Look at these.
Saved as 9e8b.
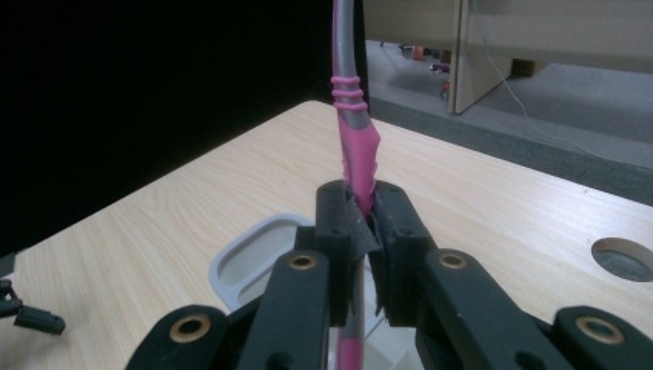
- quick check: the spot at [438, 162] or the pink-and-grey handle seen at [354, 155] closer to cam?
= pink-and-grey handle seen at [354, 155]
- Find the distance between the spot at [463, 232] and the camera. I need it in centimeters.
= 35.1
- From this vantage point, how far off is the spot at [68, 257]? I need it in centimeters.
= 42.7
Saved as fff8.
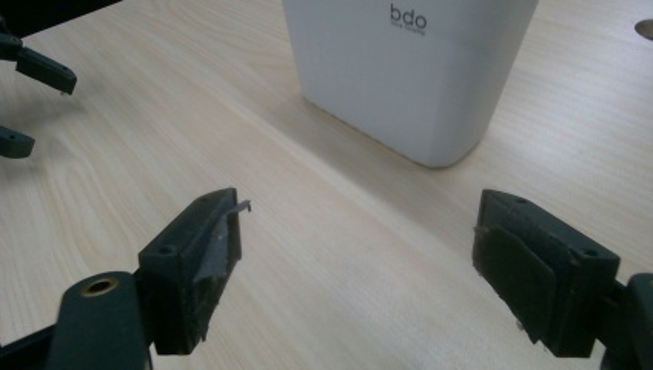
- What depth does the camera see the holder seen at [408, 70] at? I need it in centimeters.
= 17.3
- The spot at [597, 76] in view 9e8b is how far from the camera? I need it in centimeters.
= 171.1
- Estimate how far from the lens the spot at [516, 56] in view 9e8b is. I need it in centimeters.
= 134.5
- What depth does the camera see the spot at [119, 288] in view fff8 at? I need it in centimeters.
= 6.0
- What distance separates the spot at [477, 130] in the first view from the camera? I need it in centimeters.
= 152.3
